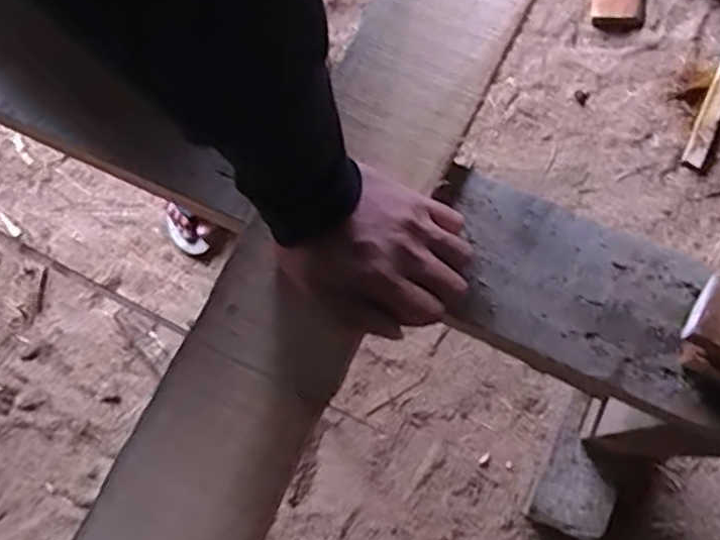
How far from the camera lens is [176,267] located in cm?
129.2

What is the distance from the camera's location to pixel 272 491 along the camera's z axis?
0.434 m

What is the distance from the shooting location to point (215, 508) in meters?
0.440

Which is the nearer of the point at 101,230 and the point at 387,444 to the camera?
the point at 387,444

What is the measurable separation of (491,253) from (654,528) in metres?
0.805

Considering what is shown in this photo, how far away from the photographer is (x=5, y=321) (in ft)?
4.340

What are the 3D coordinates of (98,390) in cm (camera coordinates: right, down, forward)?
(-45.1, 21.1, 126.2)

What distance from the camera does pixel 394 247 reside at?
1.410 feet

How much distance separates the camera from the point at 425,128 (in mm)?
488

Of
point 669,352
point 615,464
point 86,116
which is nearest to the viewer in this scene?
point 669,352

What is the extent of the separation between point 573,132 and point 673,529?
2.305 feet

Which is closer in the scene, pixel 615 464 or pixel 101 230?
pixel 615 464

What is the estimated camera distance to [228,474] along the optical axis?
1.456ft

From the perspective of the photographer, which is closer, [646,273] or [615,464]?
[646,273]

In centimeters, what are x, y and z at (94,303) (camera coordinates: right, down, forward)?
(-46.9, 5.9, 129.2)

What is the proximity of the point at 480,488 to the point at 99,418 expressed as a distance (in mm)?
670

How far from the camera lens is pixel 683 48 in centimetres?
121.8

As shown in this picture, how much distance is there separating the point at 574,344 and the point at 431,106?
0.656ft

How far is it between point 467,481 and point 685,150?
2.315 feet

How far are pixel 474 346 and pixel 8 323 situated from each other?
843 millimetres

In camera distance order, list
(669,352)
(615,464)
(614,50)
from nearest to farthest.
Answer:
(669,352) → (615,464) → (614,50)

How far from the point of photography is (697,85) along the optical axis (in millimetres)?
1190

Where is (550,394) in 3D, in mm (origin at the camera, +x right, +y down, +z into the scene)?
(326, 211, 1118)
